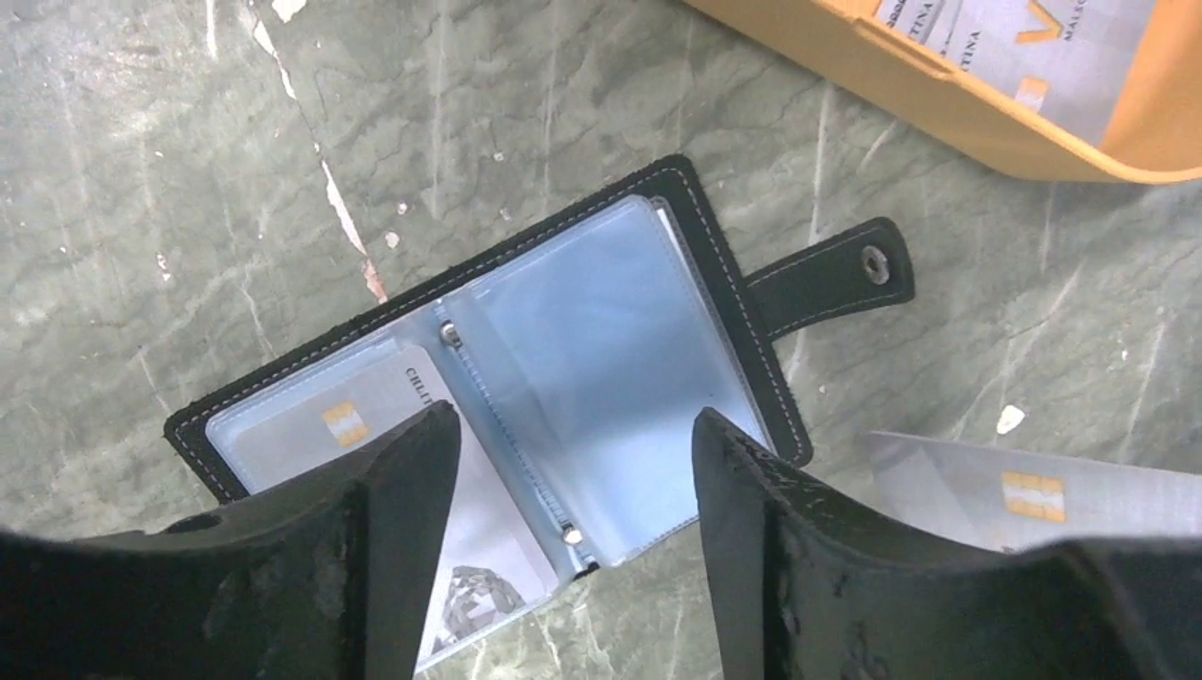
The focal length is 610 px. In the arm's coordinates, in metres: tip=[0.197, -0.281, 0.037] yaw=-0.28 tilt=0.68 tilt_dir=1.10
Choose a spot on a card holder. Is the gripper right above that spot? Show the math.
Card holder: at (594, 332)
Spot straight below the gripper: (565, 390)
Error right in the image ≈ 0.008 m
Error up in the image ≈ 0.016 m
Image right, in the arm's axes = (cos(yaw), sin(yaw)) = (cos(-0.28), sin(-0.28)) = (0.961, -0.276)
Image up, in the arm's axes = (-sin(yaw), cos(yaw)) = (0.276, 0.961)
Move = error right × image right + error up × image up = 0.008 × (0.961, -0.276) + 0.016 × (0.276, 0.961) = (0.012, 0.013) m
Target = tip + move = (0.197, -0.281) + (0.012, 0.013) = (0.209, -0.268) m
Distance to move = √(0.012² + 0.013²) = 0.018 m
Lined up (within 0.02 m)? 0.018 < 0.02, so yes
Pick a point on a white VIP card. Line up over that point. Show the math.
White VIP card: at (1045, 48)
Spot straight below the gripper: (565, 390)
Error right in the image ≈ 0.127 m
Error up in the image ≈ 0.092 m
Image right, in the arm's axes = (cos(yaw), sin(yaw)) = (cos(-0.28), sin(-0.28)) = (0.961, -0.276)
Image up, in the arm's axes = (-sin(yaw), cos(yaw)) = (0.276, 0.961)
Move = error right × image right + error up × image up = 0.127 × (0.961, -0.276) + 0.092 × (0.276, 0.961) = (0.147, 0.053) m
Target = tip + move = (0.197, -0.281) + (0.147, 0.053) = (0.344, -0.228) m
Distance to move = √(0.147² + 0.053²) = 0.156 m
Lined up before moving (within 0.02 m)? 0.156 ≥ 0.02, so no
